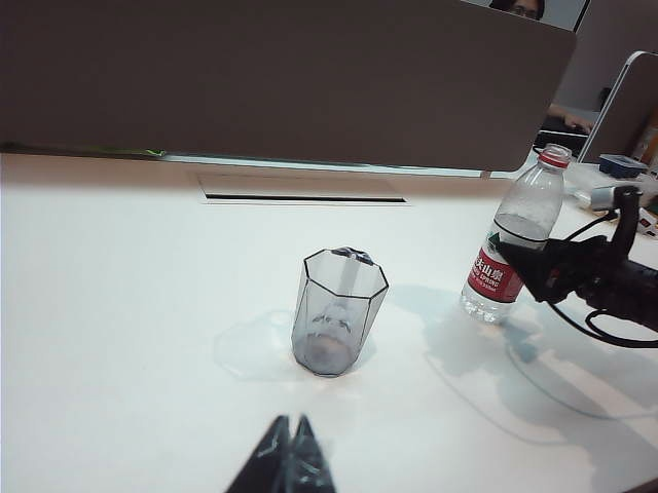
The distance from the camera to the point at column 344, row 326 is 42.4 cm.
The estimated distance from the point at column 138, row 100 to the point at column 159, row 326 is 43.1 cm.
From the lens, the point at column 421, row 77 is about 90.0 cm away.
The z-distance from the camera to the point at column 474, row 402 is 47.1 cm.
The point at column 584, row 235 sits 95.6 cm from the camera.
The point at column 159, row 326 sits 46.5 cm from the camera.
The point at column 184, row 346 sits 44.9 cm from the camera.
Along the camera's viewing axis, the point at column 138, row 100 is 73.4 cm out.
